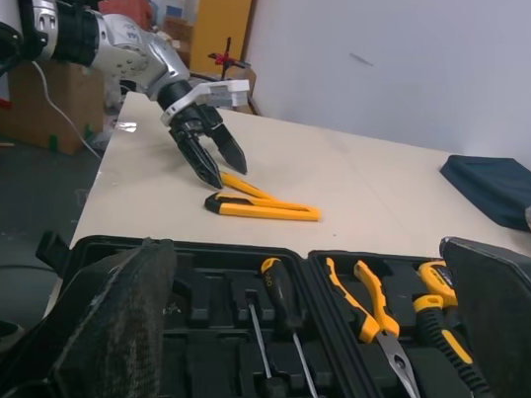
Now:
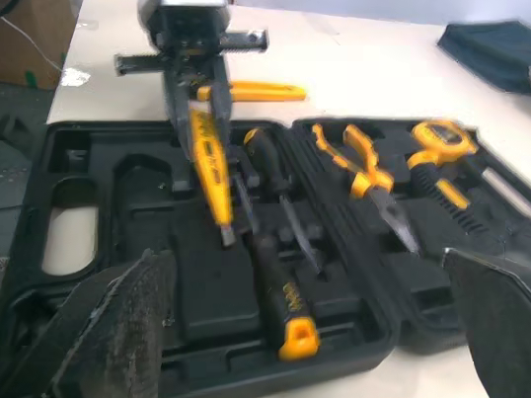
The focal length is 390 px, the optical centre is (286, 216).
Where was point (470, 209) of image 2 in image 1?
[474, 365]
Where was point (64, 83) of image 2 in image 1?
[98, 185]
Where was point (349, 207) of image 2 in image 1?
[359, 353]
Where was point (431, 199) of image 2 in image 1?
[437, 350]
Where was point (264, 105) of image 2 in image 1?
[281, 224]
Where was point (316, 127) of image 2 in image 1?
[330, 260]
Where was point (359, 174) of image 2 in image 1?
[369, 316]
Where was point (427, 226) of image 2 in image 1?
[433, 382]
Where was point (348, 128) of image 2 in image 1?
[359, 263]
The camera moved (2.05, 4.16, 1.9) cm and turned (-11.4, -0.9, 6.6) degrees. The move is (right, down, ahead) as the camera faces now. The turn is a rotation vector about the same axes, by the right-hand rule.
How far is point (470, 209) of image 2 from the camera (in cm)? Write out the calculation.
Same point in image 1: (474, 365)
Lens distortion: small
Corrected for the turn = (474, 365) rotated by (11.4, 0.9, -6.6) degrees = (483, 261)
Parallax in y = 261 − 209 = 52 px
Pixels from centre = 261 − 216 = 45 px
Depth = (focal length × move down − pixels from centre × move ahead) ÷ parallax = (390 × 4.16 − 45 × 1.9) ÷ 52 = (1622.4 − 85.5) ÷ 52 = 1536.9 ÷ 52 = 29.6 cm
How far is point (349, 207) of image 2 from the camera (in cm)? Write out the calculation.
Same point in image 1: (359, 353)
Lens distortion: small
Corrected for the turn = (359, 353) rotated by (11.4, 0.9, -6.6) degrees = (372, 262)
Parallax in y = 262 − 207 = 55 px
Pixels from centre = 262 − 216 = 46 px
Depth = (focal length × move down − pixels from centre × move ahead) ÷ parallax = (390 × 4.16 − 46 × 1.9) ÷ 55 = (1622.4 − 87.4) ÷ 55 = 1535 ÷ 55 = 27.9 cm
